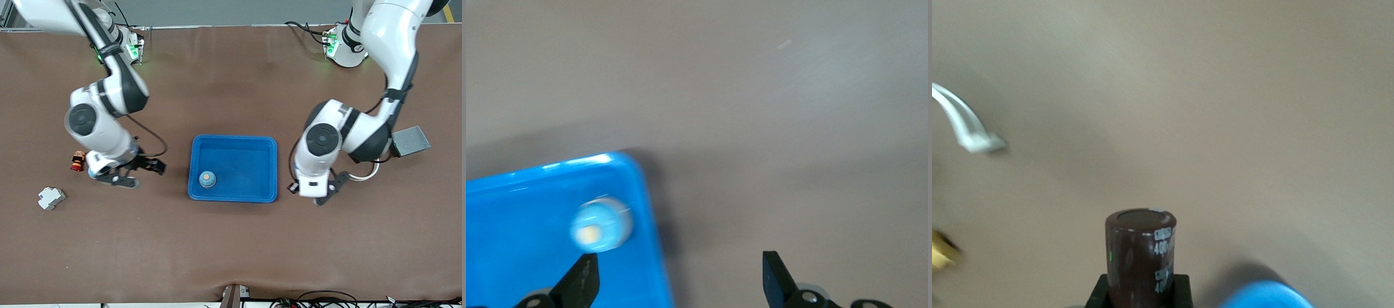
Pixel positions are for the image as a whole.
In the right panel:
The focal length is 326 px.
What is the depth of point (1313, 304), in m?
0.31
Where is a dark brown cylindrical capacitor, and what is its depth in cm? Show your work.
Location: (1139, 266)
Endpoints: (1109, 286), (1171, 288)
Size in pixels = √((1171 − 1109)² + (288 − 286)²) = 62 px
Actual size ≈ 2.6 cm
Depth = focal length × actual size ÷ size in pixels = 326 × 2.6 ÷ 62 = 13.7 cm
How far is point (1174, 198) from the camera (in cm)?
31.3
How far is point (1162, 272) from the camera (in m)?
0.13
